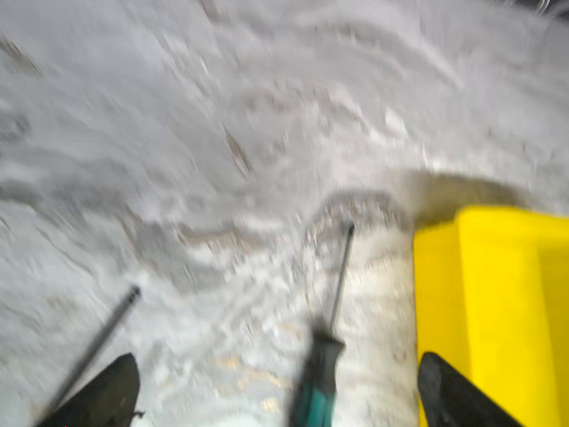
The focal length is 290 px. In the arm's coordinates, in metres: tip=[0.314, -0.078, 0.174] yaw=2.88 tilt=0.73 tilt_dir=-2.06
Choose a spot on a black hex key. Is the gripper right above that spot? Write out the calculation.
Black hex key: pixel (106, 335)
Going straight down, the gripper lands at: (243, 322)
Gap right in the picture ≈ -0.109 m
Gap up in the picture ≈ -0.006 m
Picture right, in the arm's axes = (cos(yaw), sin(yaw)) = (cos(2.88), sin(2.88)) = (-0.966, 0.259)
Picture up, in the arm's axes = (-sin(yaw), cos(yaw)) = (-0.259, -0.966)
Move = gap right × picture right + gap up × picture up = -0.109 × (-0.966, 0.259) + (-0.006) × (-0.259, -0.966) = (0.107, -0.022) m
Target = tip + move = (0.314, -0.078) + (0.107, -0.022) = (0.421, -0.100) m
Distance to move = √(0.107² + (-0.022)²) = 0.109 m
Lined up (within 0.02 m)? 0.109 ≥ 0.02, so no
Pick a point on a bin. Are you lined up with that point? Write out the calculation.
Bin: pixel (523, 323)
Going straight down, the gripper lands at: (243, 322)
Gap right in the picture ≈ 0.299 m
Gap up in the picture ≈ -0.010 m
Picture right, in the arm's axes = (cos(yaw), sin(yaw)) = (cos(2.88), sin(2.88)) = (-0.966, 0.259)
Picture up, in the arm's axes = (-sin(yaw), cos(yaw)) = (-0.259, -0.966)
Move = gap right × picture right + gap up × picture up = 0.299 × (-0.966, 0.259) + (-0.010) × (-0.259, -0.966) = (-0.286, 0.087) m
Target = tip + move = (0.314, -0.078) + (-0.286, 0.087) = (0.028, 0.009) m
Distance to move = √((-0.286)² + 0.087²) = 0.299 m
Lined up (within 0.02 m)? 0.299 ≥ 0.02, so no
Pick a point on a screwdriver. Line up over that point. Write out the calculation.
Screwdriver: pixel (317, 394)
Going straight down, the gripper lands at: (243, 322)
Gap right in the picture ≈ 0.058 m
Gap up in the picture ≈ -0.052 m
Picture right, in the arm's axes = (cos(yaw), sin(yaw)) = (cos(2.88), sin(2.88)) = (-0.966, 0.259)
Picture up, in the arm's axes = (-sin(yaw), cos(yaw)) = (-0.259, -0.966)
Move = gap right × picture right + gap up × picture up = 0.058 × (-0.966, 0.259) + (-0.052) × (-0.259, -0.966) = (-0.043, 0.065) m
Target = tip + move = (0.314, -0.078) + (-0.043, 0.065) = (0.271, -0.013) m
Distance to move = √((-0.043)² + 0.065²) = 0.078 m
Lined up to begin with (within 0.02 m)? 0.078 ≥ 0.02, so no
